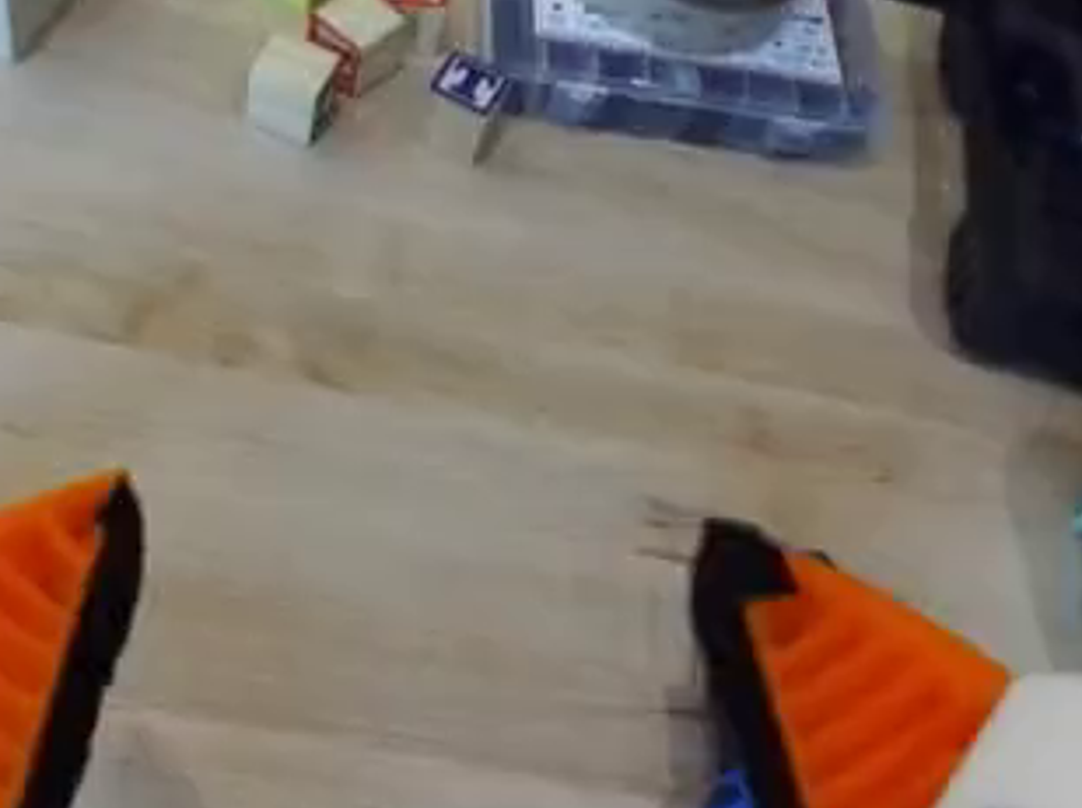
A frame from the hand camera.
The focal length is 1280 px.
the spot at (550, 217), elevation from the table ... 0.000 meters
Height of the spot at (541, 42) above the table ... 0.033 meters
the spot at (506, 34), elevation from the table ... 0.030 meters
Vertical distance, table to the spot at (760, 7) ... 0.061 meters
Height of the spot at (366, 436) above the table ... 0.000 meters
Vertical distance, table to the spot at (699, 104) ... 0.029 meters
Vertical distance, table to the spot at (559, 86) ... 0.027 meters
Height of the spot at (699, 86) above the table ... 0.033 meters
